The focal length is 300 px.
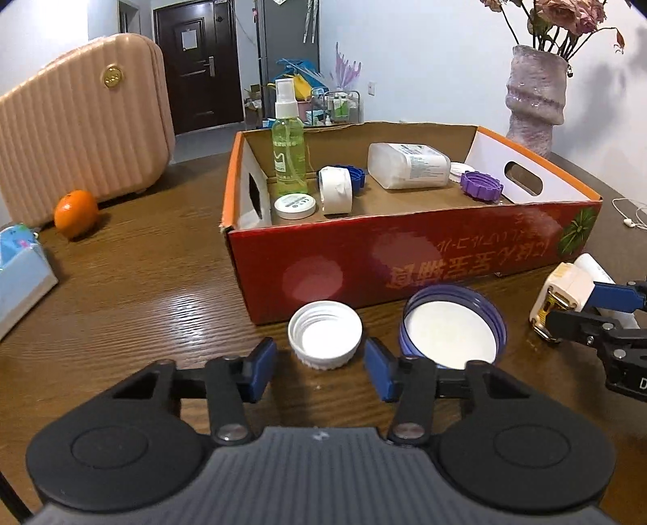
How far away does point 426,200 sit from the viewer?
31.2 centimetres

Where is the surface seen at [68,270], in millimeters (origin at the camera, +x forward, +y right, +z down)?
(237, -269, 0)

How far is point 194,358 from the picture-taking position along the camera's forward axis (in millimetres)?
167

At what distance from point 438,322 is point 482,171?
28.7 centimetres

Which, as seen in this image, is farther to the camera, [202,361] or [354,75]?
[354,75]

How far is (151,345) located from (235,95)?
4.598 meters

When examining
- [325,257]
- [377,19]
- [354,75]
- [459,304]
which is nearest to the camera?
[325,257]

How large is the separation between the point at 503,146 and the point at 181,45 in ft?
15.112

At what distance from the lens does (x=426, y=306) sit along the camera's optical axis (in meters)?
0.187

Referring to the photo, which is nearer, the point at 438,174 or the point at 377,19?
the point at 438,174

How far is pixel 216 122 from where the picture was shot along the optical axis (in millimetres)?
3952

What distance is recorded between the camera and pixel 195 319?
0.191 metres

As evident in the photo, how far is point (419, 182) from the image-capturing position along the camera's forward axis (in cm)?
31.8

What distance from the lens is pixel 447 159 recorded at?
314 millimetres

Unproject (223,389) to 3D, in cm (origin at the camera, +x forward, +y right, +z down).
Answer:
(7.8, -2.8, 3.4)

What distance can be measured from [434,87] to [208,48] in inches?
150.32

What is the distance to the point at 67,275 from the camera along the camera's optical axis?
0.758 feet

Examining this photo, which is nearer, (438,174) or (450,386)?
(450,386)

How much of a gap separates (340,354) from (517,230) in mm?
149

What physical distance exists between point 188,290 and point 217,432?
174 millimetres

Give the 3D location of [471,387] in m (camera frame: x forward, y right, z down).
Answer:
(0.076, 0.044, 0.035)

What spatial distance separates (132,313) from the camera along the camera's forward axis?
194 mm

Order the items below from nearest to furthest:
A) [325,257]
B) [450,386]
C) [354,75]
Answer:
[450,386], [325,257], [354,75]
